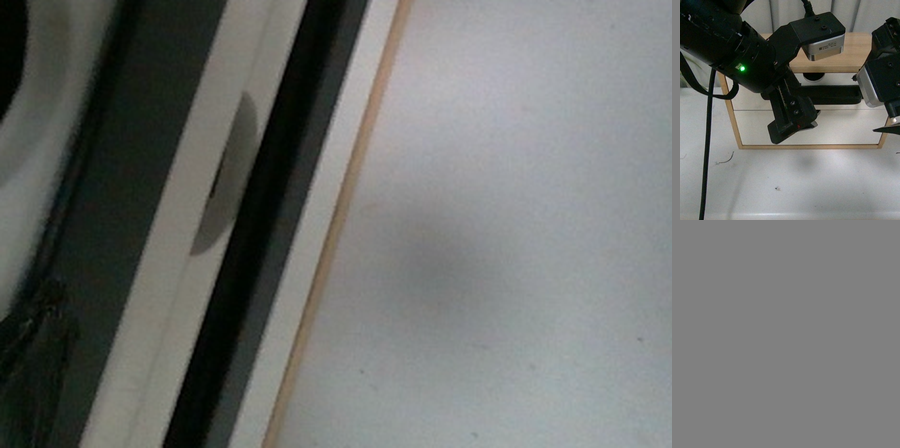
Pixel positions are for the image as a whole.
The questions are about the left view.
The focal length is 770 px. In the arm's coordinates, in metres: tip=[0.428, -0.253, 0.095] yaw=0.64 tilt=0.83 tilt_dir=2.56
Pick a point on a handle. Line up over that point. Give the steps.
Handle: at (338, 10)
Spot straight below the gripper: (491, 317)
Error right in the image ≈ -0.008 m
Error up in the image ≈ 0.047 m
Image right, in the arm's axes = (cos(yaw), sin(yaw)) = (cos(0.64), sin(0.64)) = (0.802, 0.597)
Image up, in the arm's axes = (-sin(yaw), cos(yaw)) = (-0.597, 0.802)
Move = error right · image right + error up · image up = -0.008 · (0.802, 0.597) + 0.047 · (-0.597, 0.802) = (-0.034, 0.033) m
New position = tip + move = (0.428, -0.253) + (-0.034, 0.033) = (0.394, -0.220) m
Distance to move = √((-0.034)² + 0.033²) = 0.047 m
Lined up before moving (within 0.02 m)? 0.047 ≥ 0.02, so no
